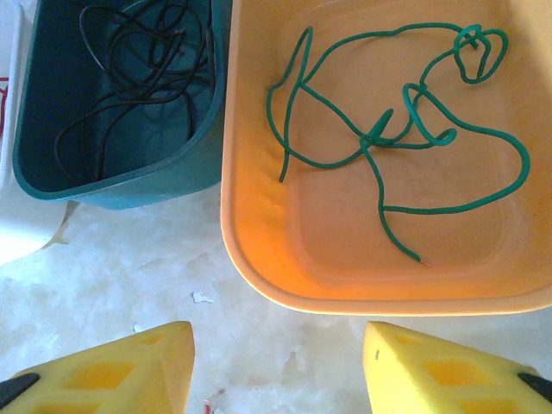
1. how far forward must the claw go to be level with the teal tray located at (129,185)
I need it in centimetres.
12.4
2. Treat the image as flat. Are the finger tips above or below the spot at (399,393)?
above
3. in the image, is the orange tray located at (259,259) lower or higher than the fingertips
higher
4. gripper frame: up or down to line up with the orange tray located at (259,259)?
down
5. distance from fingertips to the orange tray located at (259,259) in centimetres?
8.0
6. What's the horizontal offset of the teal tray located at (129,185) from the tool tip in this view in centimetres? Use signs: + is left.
+8.9
